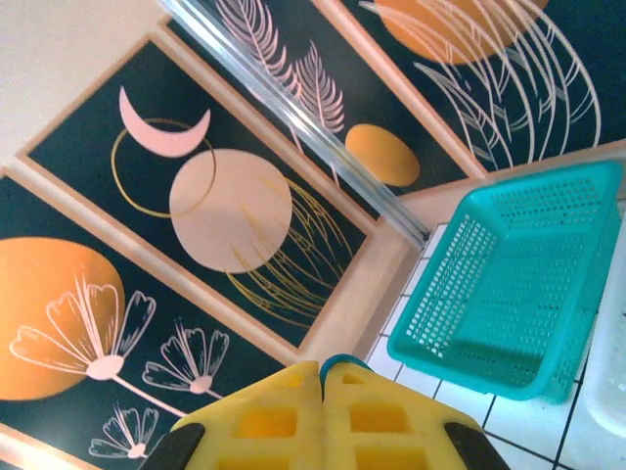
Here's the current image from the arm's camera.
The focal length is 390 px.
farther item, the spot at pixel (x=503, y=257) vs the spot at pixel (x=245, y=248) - the spot at pixel (x=245, y=248)
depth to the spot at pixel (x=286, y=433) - 7.1 centimetres
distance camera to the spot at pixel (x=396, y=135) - 74.7 centimetres
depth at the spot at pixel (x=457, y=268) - 67.7 centimetres
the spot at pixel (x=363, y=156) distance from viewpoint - 86.2 centimetres
